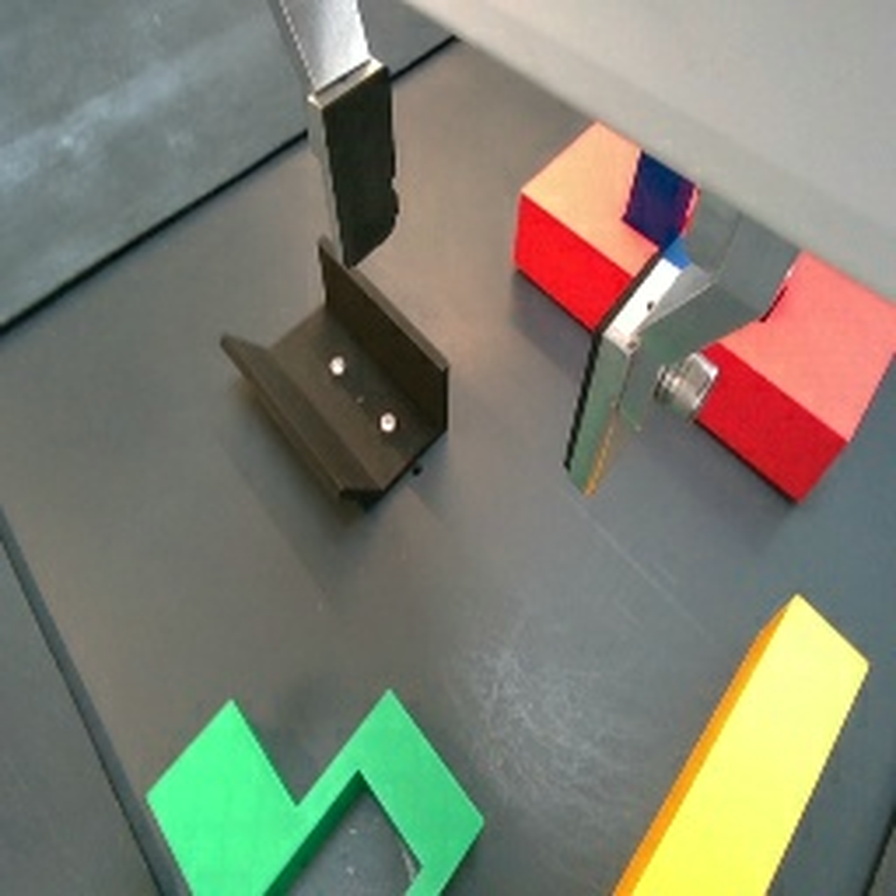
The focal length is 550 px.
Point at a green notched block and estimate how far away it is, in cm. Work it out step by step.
Pixel: (302, 806)
Endpoints: (148, 794), (463, 794)
Apparent span = 463 - 148 = 315 px
Actual span ≈ 13.7 cm
Distance from the camera = focal length × actual span / apparent span = 550 × 13.7 / 315 = 23.9 cm
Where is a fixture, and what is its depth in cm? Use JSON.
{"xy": [344, 386], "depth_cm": 36.6}
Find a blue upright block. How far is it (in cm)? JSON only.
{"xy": [656, 201], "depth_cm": 34.5}
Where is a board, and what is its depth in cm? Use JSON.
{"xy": [803, 369], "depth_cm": 31.3}
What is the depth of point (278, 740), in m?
0.275
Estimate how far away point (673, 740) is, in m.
0.276
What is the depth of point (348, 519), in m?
0.330
